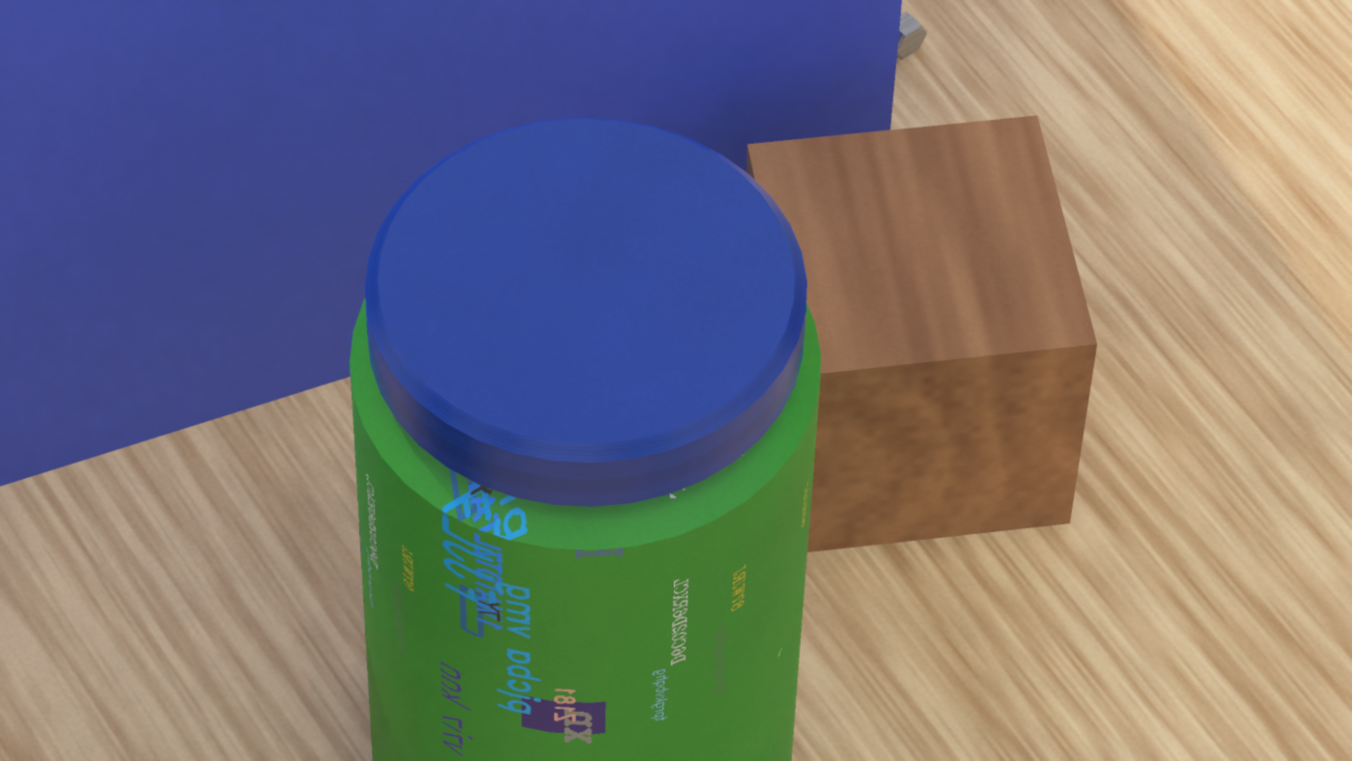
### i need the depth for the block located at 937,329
Estimated at 80.8 cm.

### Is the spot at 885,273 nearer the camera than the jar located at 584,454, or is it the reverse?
The jar located at 584,454 is closer.

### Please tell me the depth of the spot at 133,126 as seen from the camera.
About 78.8 cm.

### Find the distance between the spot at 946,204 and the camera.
The spot at 946,204 sits about 82.6 cm away.

